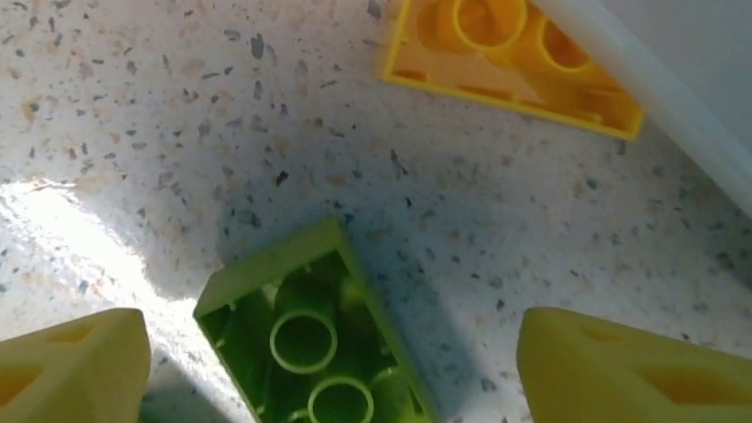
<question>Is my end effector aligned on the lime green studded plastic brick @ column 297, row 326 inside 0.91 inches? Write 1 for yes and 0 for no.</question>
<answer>1</answer>
